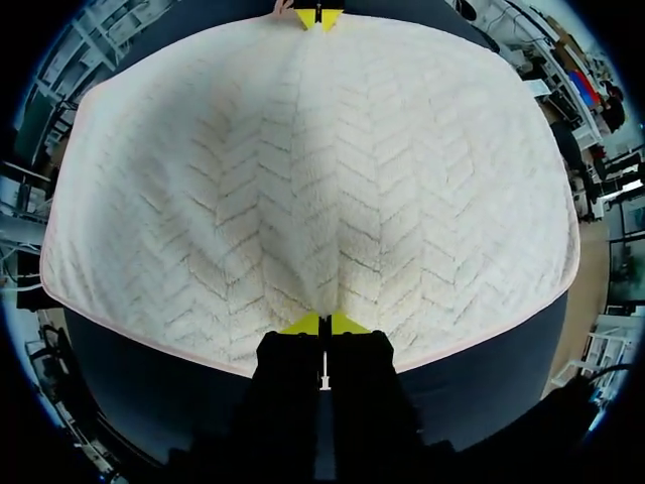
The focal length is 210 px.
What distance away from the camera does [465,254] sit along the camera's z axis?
0.374 ft

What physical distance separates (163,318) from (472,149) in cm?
25.5

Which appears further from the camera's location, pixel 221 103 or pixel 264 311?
pixel 221 103

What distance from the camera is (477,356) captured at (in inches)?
4.42

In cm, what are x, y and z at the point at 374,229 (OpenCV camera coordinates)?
(2.6, -0.6, 11.5)

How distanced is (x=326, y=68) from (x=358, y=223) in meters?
0.134

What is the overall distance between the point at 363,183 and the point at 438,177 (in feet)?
0.169

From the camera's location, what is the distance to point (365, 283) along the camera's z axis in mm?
111

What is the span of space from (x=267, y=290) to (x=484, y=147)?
18.6 cm

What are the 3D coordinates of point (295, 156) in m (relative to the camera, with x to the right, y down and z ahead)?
(-0.019, -0.050, 0.119)

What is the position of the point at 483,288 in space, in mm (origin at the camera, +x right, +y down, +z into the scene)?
(107, 34, 115)

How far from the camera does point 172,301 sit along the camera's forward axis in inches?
4.32

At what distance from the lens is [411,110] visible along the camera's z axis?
0.126 m

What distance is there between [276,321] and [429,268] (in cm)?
9.1

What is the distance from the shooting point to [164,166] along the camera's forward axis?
0.120m

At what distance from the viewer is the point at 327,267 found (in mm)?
109

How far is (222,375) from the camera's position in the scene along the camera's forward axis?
11.0 cm

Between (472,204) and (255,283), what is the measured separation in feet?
0.473

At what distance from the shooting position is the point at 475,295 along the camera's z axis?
0.114 m
